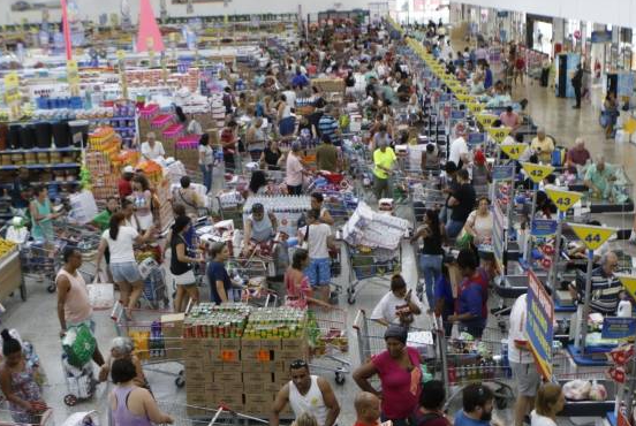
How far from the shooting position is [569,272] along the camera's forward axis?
34.6 ft

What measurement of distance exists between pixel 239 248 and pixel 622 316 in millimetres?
5053

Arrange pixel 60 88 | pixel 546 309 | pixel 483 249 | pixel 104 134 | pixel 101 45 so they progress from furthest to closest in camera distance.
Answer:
pixel 101 45 → pixel 60 88 → pixel 104 134 → pixel 483 249 → pixel 546 309

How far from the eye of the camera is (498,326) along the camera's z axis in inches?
394

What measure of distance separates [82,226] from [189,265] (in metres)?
3.50

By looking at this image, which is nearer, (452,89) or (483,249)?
(483,249)

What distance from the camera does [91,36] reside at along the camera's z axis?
5192 cm

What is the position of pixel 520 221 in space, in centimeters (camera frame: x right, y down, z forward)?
(307, 13, 1238)

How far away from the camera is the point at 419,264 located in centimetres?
1106

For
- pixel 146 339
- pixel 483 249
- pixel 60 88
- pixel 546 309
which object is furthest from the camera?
pixel 60 88

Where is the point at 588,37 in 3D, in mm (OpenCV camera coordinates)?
(10226, -6649, 30944)

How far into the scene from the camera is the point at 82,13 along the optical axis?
67.5 m

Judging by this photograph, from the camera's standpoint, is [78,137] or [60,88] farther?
[60,88]

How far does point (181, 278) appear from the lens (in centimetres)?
1022

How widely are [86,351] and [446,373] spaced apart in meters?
3.86

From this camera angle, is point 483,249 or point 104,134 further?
point 104,134

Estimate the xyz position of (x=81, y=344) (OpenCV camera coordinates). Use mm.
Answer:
(-2537, 1414, 8701)

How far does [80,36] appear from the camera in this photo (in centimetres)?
4270

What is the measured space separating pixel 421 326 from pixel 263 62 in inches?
1005

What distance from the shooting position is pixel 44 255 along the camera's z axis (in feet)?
40.9

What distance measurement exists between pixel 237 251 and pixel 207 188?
610 cm

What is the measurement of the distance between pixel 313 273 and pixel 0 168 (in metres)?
8.22

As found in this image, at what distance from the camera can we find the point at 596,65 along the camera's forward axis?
29385 millimetres
